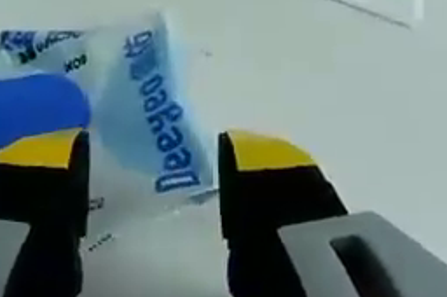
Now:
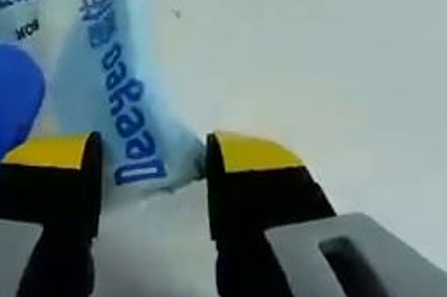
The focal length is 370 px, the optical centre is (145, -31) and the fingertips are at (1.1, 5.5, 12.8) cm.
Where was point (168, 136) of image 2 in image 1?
[202, 151]
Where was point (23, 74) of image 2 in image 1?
[70, 100]
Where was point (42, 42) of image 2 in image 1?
[89, 74]
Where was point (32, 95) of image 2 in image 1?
[78, 118]
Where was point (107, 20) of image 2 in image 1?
[148, 57]
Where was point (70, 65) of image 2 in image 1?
[114, 94]
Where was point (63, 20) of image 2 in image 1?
[108, 56]
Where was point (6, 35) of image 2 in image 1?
[54, 67]
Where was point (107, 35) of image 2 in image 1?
[148, 69]
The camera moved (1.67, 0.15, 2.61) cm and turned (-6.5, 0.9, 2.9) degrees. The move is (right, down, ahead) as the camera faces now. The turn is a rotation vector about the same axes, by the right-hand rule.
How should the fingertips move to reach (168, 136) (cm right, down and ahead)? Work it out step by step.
Match in image 1: (202, 151)
Lens distortion: too large to triangulate
Estimated depth ≈ 10.8 cm
Right of the camera ≈ 0.7 cm
Down from the camera ≈ 5.3 cm
From the fingertips = (right, down, depth) − fingertips = (0.7, 5.3, 10.8) − (1.1, 5.5, 12.8) = (-0.4, -0.2, -2.0) cm
Between the fingers? yes
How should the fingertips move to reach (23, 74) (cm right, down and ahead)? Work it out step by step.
Match in image 1: (70, 100)
Lens distortion: too large to triangulate
Estimated depth ≈ 14.5 cm
Right of the camera ≈ -5.1 cm
Down from the camera ≈ 4.4 cm
From the fingertips = (right, down, depth) − fingertips = (-5.1, 4.4, 14.5) − (1.1, 5.5, 12.8) = (-6.2, -1.1, 1.7) cm
Between the fingers? no
